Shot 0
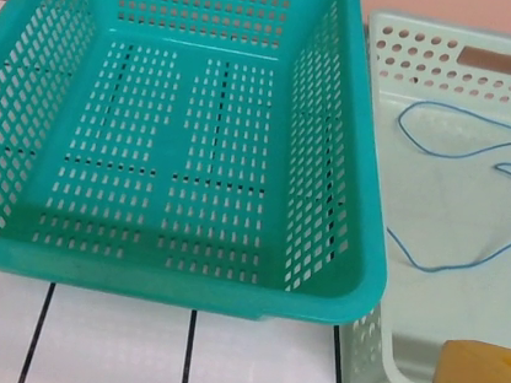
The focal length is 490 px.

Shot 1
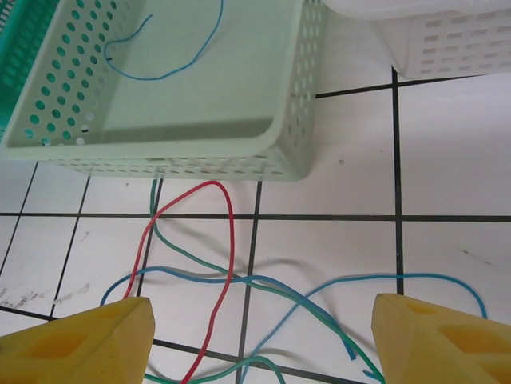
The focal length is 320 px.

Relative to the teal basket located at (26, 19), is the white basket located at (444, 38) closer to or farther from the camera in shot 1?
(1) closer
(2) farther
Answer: (1) closer
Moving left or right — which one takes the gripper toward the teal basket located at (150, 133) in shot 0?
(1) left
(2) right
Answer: (1) left
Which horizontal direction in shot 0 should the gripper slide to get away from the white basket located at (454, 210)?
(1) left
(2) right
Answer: (1) left
